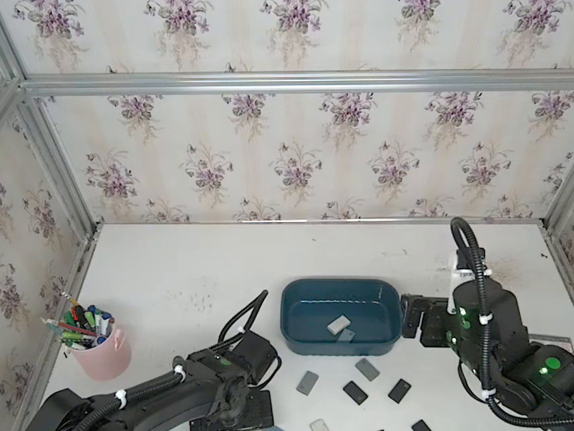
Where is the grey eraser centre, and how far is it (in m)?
(307, 381), 0.948 m
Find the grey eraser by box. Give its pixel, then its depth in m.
(366, 369), 0.964 m
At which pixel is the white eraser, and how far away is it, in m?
(319, 427), 0.885 m
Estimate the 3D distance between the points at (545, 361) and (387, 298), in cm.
49.1
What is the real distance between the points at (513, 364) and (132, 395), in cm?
42.4
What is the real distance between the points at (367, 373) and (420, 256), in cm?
34.0
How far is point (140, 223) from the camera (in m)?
1.24
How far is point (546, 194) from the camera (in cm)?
121.2
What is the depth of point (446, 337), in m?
0.66
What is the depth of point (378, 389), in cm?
94.2
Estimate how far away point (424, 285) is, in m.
1.10
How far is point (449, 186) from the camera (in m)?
1.20
